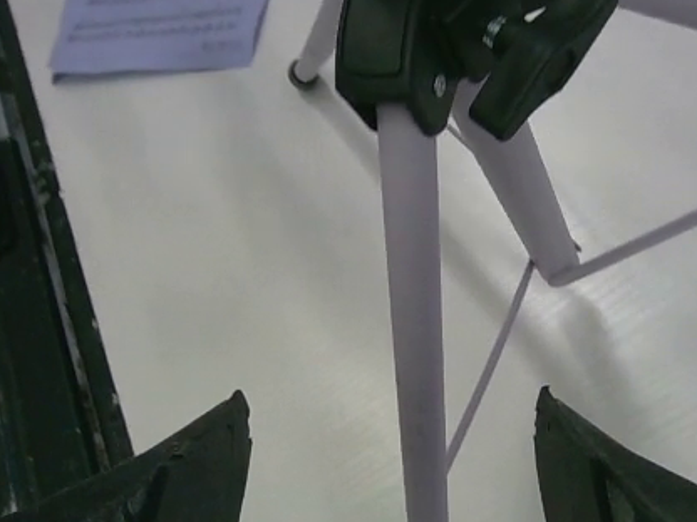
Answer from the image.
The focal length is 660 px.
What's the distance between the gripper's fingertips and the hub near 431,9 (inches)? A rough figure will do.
The fingertips are 3 in from the hub near 431,9.
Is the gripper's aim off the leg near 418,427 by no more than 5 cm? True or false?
true
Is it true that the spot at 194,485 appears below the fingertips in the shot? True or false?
True.
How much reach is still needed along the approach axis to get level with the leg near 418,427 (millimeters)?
Looks like 14 mm.
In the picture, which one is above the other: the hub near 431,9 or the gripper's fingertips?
The hub near 431,9 appears above the gripper's fingertips in the picture.
